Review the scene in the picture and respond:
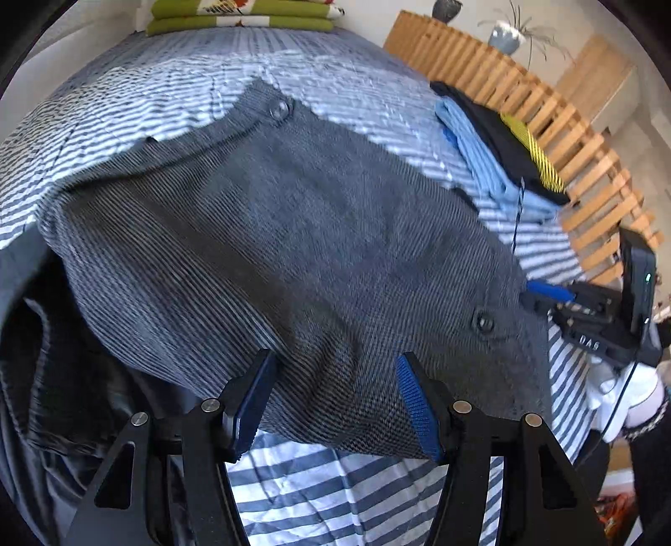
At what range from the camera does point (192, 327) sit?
0.105 m

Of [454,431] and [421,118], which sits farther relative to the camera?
[421,118]

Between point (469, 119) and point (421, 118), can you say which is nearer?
point (469, 119)

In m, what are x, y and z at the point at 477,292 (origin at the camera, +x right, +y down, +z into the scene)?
(0.142, 0.011, 0.231)

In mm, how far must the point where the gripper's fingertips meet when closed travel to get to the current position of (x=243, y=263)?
85

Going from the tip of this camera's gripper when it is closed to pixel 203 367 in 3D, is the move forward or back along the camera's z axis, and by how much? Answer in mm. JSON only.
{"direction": "back", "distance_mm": 27}

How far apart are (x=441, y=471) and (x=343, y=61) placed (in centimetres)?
92.7

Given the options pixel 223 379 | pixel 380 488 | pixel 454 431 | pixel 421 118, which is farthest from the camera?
pixel 421 118

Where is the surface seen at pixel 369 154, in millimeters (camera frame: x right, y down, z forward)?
(40, -152, 277)

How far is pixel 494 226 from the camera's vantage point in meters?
0.351

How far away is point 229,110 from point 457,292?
34.1 centimetres

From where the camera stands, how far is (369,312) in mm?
183

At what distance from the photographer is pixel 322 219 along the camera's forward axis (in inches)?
8.39

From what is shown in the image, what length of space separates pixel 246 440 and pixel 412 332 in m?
0.147

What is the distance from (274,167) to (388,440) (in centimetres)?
24.3

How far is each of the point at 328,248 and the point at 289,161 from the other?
0.108 m

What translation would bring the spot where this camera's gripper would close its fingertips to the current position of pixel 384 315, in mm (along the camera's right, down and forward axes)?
(36, -10, 55)

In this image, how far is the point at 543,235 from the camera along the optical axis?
0.414m

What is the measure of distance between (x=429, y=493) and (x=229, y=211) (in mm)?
300

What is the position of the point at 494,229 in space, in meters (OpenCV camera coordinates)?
(0.253, -0.084, 0.346)

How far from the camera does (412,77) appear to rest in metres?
0.699

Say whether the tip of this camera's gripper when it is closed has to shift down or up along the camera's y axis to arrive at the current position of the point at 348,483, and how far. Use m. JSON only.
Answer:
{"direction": "down", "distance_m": 0.116}

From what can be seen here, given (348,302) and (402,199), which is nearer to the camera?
(348,302)

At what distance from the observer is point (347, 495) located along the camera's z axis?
142 millimetres

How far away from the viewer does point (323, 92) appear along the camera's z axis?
15.75 inches

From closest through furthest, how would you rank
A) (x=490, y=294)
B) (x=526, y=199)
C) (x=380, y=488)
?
(x=380, y=488), (x=490, y=294), (x=526, y=199)

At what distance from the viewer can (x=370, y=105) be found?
0.425 m
